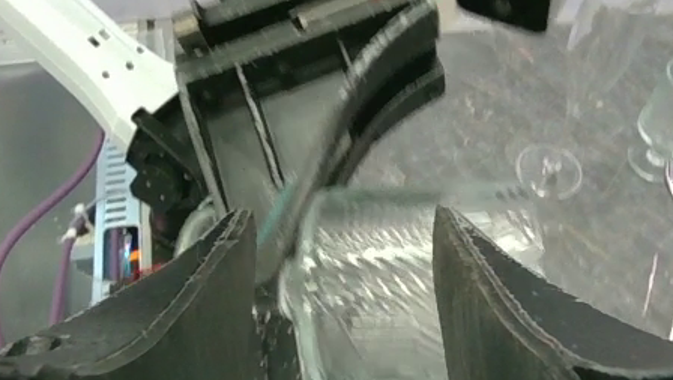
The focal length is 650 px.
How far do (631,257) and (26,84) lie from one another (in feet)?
2.057

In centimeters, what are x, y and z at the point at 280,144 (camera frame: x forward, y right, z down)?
(23.5, -2.0, -1.7)

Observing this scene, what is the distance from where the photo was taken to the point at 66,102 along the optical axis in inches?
26.35

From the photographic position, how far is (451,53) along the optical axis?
758 millimetres

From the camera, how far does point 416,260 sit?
188mm

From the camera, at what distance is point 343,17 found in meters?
0.235

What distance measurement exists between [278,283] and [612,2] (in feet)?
2.510

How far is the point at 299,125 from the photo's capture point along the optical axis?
23.7 cm

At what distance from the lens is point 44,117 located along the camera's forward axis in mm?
655

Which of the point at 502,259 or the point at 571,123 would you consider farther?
the point at 571,123

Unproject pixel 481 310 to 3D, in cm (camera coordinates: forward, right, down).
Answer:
(9.5, 2.1, 1.7)

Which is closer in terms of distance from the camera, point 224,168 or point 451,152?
point 224,168

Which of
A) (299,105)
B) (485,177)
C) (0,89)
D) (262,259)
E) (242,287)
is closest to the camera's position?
(242,287)

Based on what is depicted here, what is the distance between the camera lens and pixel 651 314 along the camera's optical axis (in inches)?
21.51

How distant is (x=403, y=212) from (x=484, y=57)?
600 millimetres

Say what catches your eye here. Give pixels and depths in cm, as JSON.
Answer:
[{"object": "bowl", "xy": [377, 295], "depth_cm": 18.6}]

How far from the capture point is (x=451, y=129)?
2.218 feet

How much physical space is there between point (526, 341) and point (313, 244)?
0.126 meters
